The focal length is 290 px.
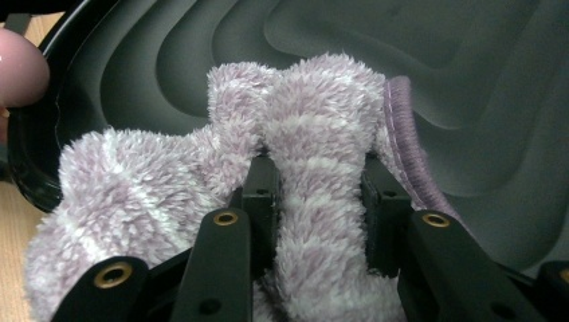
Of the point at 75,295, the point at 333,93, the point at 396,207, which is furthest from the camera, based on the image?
the point at 333,93

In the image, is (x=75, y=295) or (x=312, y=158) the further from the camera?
(x=312, y=158)

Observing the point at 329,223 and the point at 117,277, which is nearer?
the point at 117,277

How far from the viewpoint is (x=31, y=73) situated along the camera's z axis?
0.170 meters

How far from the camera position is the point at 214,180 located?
3.85 inches

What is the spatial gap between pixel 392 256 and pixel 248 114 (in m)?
0.062

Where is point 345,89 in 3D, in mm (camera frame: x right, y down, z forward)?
(20, -23, 95)

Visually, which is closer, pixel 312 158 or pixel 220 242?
pixel 220 242

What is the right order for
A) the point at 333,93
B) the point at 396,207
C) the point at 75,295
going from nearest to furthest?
the point at 75,295
the point at 396,207
the point at 333,93

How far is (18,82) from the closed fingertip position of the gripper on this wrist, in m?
0.177

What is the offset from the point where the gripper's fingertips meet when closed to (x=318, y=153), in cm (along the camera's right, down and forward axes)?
(0.1, -0.9, -2.6)

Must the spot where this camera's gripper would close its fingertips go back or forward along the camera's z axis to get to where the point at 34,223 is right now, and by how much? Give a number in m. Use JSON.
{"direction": "forward", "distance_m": 0.097}

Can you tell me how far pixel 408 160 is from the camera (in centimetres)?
10.4

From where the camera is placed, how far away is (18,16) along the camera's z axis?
0.335 meters

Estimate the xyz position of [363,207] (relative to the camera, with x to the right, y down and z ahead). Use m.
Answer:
(0.022, 0.013, 0.083)

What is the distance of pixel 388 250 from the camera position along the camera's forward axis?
0.076 meters

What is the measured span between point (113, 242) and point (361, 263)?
6.8 centimetres

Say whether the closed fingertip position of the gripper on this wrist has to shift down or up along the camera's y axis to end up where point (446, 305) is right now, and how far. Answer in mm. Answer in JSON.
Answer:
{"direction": "down", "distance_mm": 19}

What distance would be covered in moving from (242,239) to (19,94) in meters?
0.187

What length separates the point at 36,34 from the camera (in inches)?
12.69

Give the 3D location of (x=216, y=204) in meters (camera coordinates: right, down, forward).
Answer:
(-0.022, 0.014, 0.095)

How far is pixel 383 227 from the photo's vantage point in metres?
0.074

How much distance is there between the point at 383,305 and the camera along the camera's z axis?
0.259 feet

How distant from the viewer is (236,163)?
98 millimetres

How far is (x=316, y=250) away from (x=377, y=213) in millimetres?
19

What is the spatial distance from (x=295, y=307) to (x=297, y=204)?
27 mm

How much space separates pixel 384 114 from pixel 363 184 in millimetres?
36
